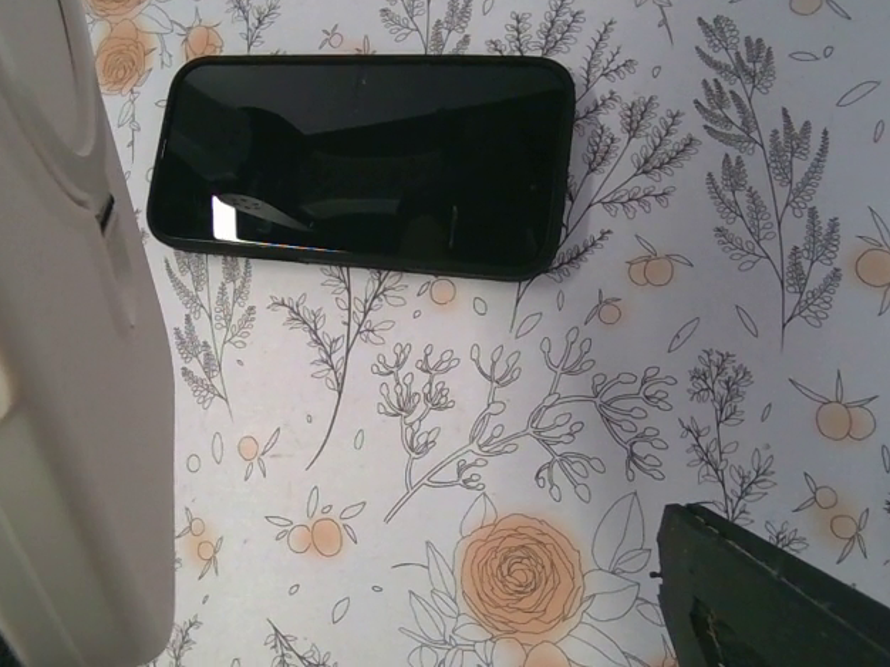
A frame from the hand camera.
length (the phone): 150mm
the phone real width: 76mm
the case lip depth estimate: 196mm
